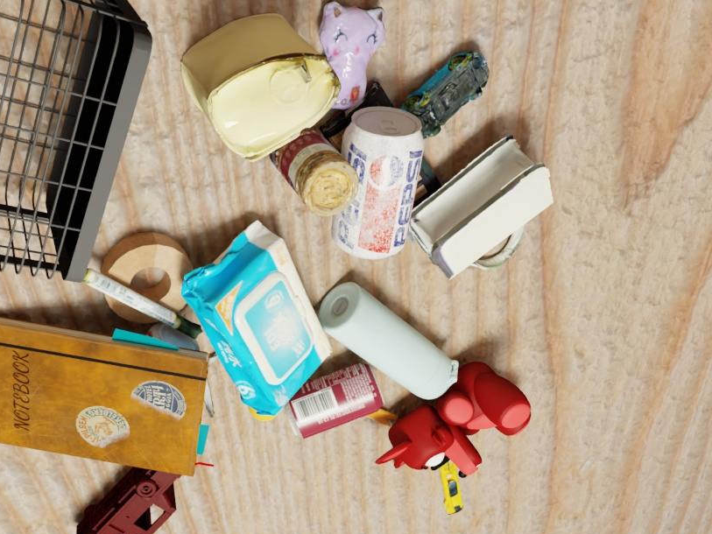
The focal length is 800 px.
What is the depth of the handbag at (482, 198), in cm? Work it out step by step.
Opposite edges: (428, 257), (543, 163)
Physical size parallel to the image plane ≈ 16.7 cm
Size in the image = √((543 - 428)² + (257 - 163)²) = 149 px
Distance from the camera = focal length · physical size / size in the image = 800 · 16.7 / 149 = 89.7 cm
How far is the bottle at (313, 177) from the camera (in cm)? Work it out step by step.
Opposite edges: (291, 141), (345, 208)
Physical size parallel to the image plane ≈ 8.2 cm
Size in the image = √((345 - 291)² + (208 - 141)²) = 86 px
Distance from the camera = focal length · physical size / size in the image = 800 · 8.2 / 86 = 76.3 cm
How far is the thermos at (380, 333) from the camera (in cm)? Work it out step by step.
Opposite edges: (325, 295), (448, 390)
Physical size parallel to the image plane ≈ 18.6 cm
Size in the image = √((448 - 325)² + (390 - 295)²) = 155 px
Distance from the camera = focal length · physical size / size in the image = 800 · 18.6 / 155 = 96.0 cm
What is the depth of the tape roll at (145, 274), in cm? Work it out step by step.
Opposite edges: (100, 267), (193, 267)
Physical size parallel to the image plane ≈ 9.6 cm
Size in the image = 193 - 100 = 93 px
Distance from the camera = focal length · physical size / size in the image = 800 · 9.6 / 93 = 82.6 cm
